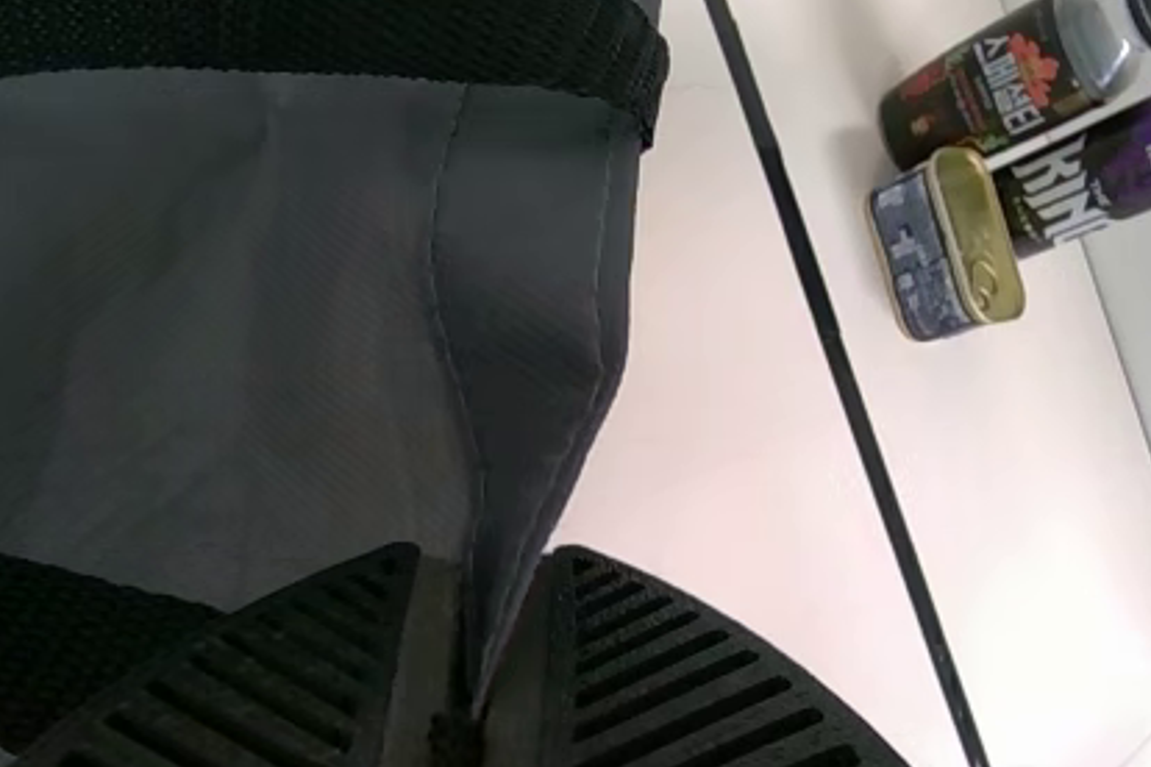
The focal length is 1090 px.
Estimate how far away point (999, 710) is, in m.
0.605
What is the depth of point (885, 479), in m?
0.583
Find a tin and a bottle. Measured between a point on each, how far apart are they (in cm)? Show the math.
Tin: at (941, 234), depth ~ 58.2 cm
Bottle: at (1066, 54), depth ~ 54.0 cm
Difference in the image plane ~ 9.5 cm
Depth difference = 58.2 - 54.0 = 4.2 cm
Straight-line distance = sqrt(difference in the image plane**2 + depth difference**2) = sqrt(9.5**2 + 4.2**2) = 10.4 cm
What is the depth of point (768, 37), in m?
0.596
